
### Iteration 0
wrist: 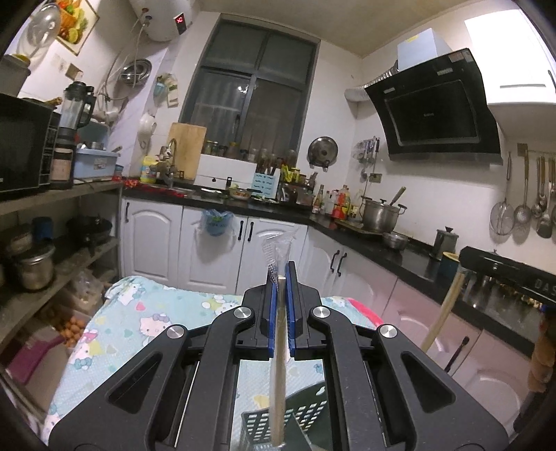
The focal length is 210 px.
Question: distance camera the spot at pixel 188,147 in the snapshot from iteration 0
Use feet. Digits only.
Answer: 5.3


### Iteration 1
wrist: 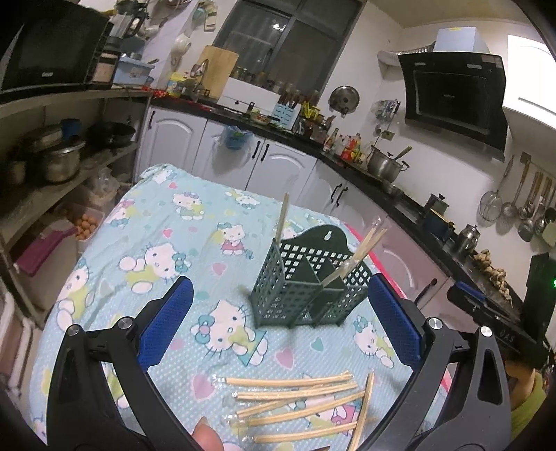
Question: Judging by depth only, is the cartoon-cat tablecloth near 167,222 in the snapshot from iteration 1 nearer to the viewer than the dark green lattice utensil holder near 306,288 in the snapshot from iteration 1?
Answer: no


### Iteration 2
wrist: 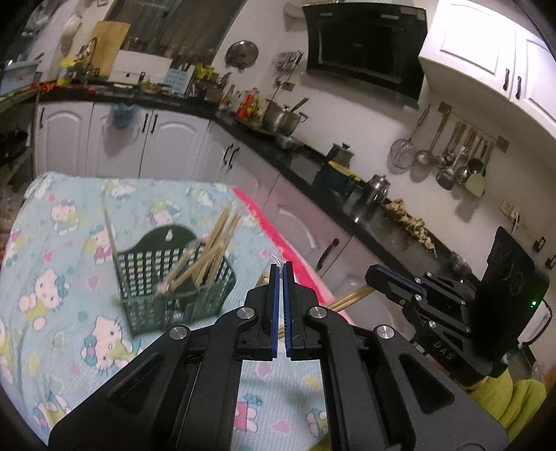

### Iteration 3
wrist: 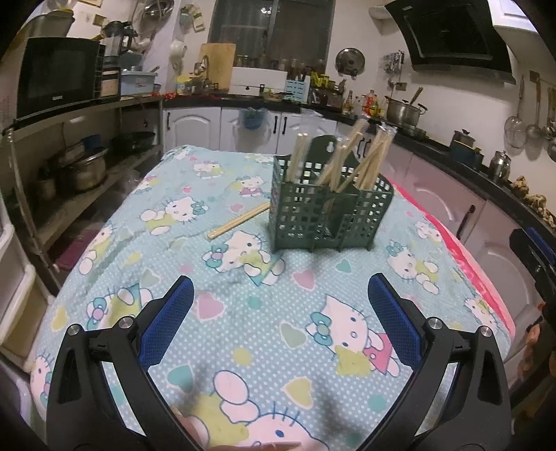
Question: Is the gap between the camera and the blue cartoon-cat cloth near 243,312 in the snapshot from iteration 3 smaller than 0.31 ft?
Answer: no


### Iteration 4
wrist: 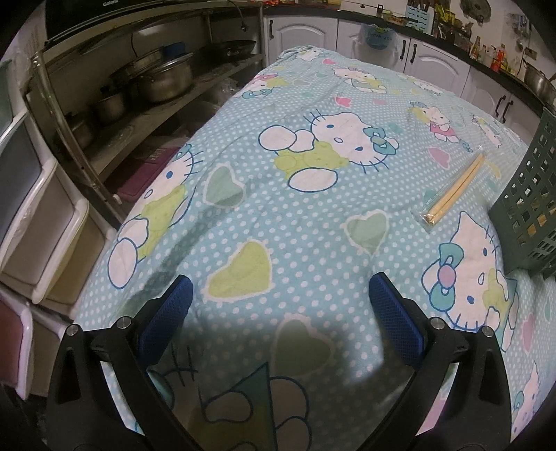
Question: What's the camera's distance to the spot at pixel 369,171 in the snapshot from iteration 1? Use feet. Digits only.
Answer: 4.2

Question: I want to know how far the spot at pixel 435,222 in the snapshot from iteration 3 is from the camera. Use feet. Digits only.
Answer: 1.6

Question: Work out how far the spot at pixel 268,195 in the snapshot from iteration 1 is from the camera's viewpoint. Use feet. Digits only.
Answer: 5.2

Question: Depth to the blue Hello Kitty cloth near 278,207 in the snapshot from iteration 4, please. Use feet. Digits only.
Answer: 0.4

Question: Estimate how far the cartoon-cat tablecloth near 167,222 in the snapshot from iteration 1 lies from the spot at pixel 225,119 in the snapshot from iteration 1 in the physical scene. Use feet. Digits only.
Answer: 3.5

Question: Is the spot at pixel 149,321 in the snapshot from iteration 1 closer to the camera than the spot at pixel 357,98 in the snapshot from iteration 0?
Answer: yes

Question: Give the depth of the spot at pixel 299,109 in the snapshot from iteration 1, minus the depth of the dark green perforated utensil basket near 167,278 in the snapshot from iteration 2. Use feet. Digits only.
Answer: 5.2

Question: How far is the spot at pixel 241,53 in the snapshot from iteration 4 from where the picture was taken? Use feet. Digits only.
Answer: 2.8

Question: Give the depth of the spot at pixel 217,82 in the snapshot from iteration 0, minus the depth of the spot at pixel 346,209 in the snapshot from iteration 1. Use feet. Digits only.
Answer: 2.1

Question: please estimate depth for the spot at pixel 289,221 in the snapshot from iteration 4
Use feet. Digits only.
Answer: 0.4

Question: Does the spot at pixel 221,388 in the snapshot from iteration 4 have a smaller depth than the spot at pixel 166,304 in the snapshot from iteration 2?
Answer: yes

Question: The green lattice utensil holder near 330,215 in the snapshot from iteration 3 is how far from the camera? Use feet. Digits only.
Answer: 1.0

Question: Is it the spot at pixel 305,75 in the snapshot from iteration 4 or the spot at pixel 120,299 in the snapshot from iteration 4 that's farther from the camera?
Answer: spot at pixel 305,75 in the snapshot from iteration 4

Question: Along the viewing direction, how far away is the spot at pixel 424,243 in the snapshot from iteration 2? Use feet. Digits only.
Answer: 2.6

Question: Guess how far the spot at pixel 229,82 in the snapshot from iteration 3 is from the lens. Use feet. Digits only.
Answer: 5.2

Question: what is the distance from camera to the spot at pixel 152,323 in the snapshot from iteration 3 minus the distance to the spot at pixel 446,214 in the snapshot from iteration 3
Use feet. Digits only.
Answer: -1.6

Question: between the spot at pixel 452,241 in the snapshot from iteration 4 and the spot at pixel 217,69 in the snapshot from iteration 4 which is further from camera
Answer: spot at pixel 217,69 in the snapshot from iteration 4

